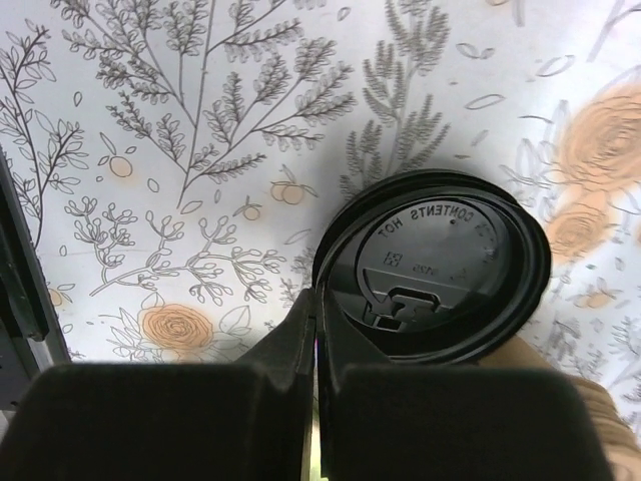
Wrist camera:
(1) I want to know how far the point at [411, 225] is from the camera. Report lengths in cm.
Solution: ~15.7 centimetres
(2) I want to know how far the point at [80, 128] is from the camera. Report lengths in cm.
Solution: ~14.7 centimetres
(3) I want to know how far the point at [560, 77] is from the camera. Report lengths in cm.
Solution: ~13.5 centimetres
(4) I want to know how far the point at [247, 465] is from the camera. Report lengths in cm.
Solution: ~3.2 centimetres
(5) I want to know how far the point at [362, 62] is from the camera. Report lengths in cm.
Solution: ~13.3 centimetres
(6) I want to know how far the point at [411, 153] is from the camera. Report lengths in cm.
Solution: ~15.3 centimetres
